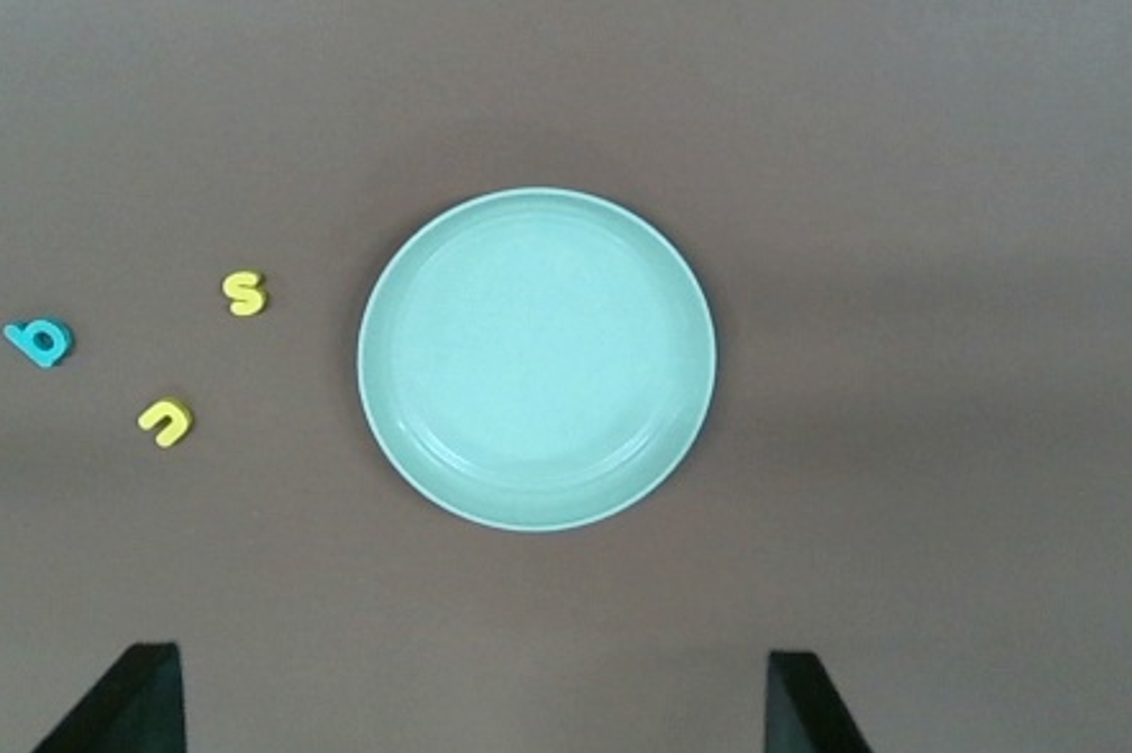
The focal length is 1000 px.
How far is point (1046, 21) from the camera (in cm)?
53.9
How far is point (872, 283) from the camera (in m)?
0.57
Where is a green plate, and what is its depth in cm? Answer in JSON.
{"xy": [536, 359], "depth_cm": 57.3}
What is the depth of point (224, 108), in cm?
53.3
